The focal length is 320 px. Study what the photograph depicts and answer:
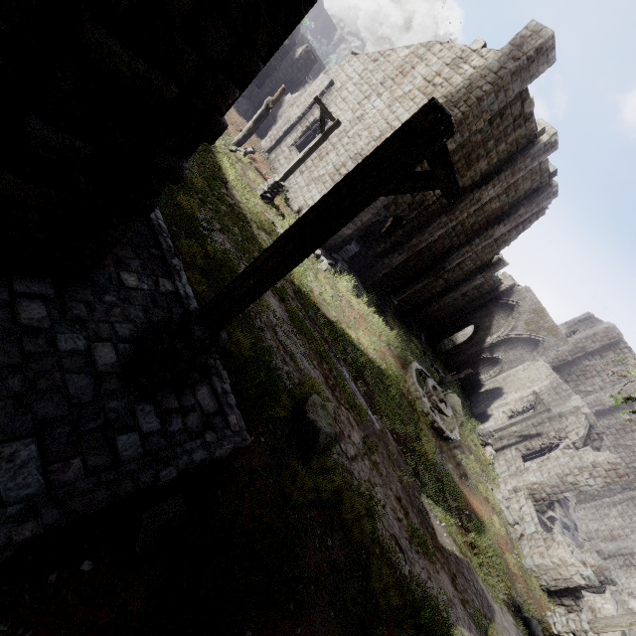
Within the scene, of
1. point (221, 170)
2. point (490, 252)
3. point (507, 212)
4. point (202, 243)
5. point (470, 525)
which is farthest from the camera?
point (490, 252)

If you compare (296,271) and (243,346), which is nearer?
(243,346)

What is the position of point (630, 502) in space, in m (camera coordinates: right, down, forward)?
(27.73, 16.36, 28.22)

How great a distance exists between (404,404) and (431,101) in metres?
12.5

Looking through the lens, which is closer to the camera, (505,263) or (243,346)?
(243,346)

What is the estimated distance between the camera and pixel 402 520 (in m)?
8.61

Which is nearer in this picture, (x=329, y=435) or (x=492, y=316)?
(x=329, y=435)

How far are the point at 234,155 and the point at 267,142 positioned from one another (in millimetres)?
6930

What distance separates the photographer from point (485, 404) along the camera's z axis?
27.6 meters

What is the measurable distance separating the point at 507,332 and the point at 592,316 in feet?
31.0

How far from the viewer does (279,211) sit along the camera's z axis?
53.3 ft

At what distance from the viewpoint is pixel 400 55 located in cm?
1659

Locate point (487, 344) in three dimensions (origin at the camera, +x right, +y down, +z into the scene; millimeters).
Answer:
(16193, 2517, 30391)

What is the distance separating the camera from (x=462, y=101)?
13.3 metres

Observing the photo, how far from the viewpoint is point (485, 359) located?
1230 inches

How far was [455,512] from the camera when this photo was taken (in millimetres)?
11203

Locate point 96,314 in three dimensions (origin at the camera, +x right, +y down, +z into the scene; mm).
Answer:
(-3156, -50, 4539)

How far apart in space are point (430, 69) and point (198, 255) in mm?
14983

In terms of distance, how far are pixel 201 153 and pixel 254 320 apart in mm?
8378

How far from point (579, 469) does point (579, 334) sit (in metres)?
17.3

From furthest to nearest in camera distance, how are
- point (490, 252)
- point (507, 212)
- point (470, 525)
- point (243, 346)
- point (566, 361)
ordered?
point (566, 361)
point (490, 252)
point (507, 212)
point (470, 525)
point (243, 346)

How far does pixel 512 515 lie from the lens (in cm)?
1560

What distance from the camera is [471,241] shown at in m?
21.0
